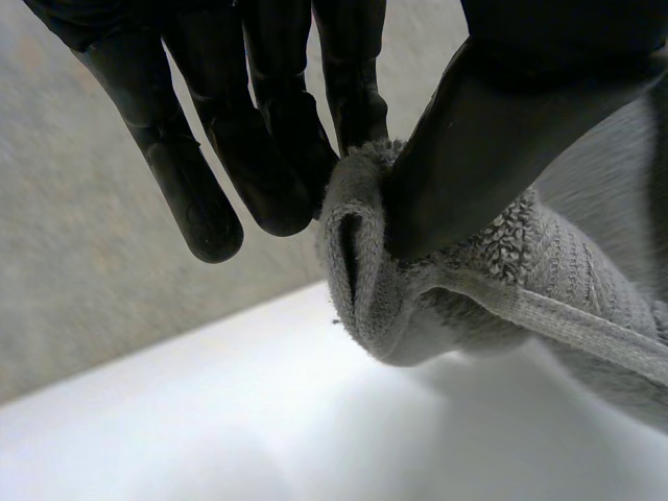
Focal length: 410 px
**Question:** How much extra depth does point (x=92, y=348) have over point (x=87, y=474)?
**Answer:** 24.0 cm

**Question:** How much extra depth does point (x=61, y=232) have over point (x=278, y=361)?
**Answer:** 7.6 cm

**Question:** So how far is point (x=278, y=361) from point (x=44, y=265)?
**Answer:** 36.3 cm

**Question:** How far away does point (x=62, y=186) sit from the point where this was shot?
**Answer:** 56.5 cm

**Question:** Tell me the distance from the camera to point (x=56, y=104).
**Answer:** 55.1 cm

**Question:** Guess how far point (x=44, y=265) is from the lens.
**Answer:** 56.7 cm

**Question:** How far apart, point to point, are point (x=56, y=104) and point (x=92, y=348)?
**Answer:** 34.8 cm

**Question:** Point (x=62, y=186) from point (x=61, y=232), distance?
**Answer:** 6.4 cm

